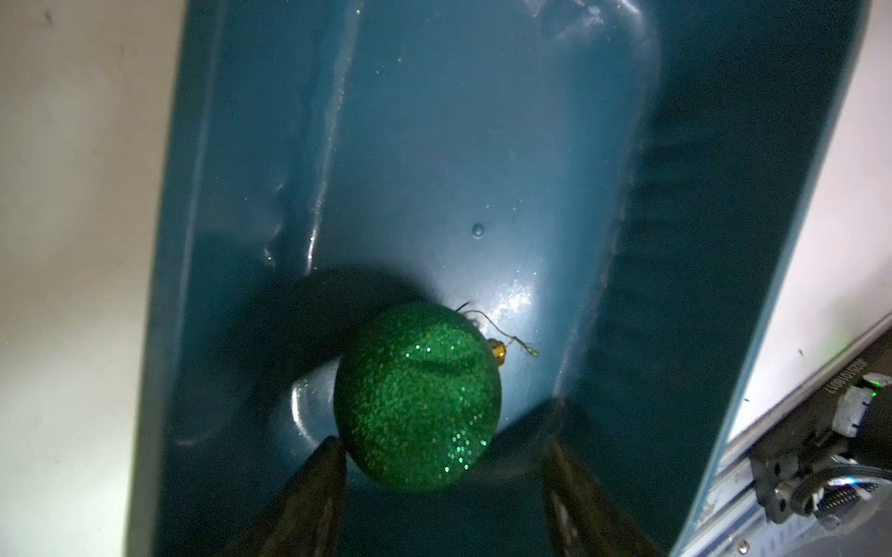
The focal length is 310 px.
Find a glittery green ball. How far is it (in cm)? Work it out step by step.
Position in the image: (416, 381)
Edge pixels: (357, 337), (478, 457)
Apparent size = √((478 - 357)² + (457 - 337)²) = 170 px
True size ≈ 5.3 cm
Distance = focal length × true size / apparent size = 310 × 5.3 / 170 = 9.7 cm
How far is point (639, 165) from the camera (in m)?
0.14
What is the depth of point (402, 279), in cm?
13.0
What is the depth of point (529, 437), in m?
0.16
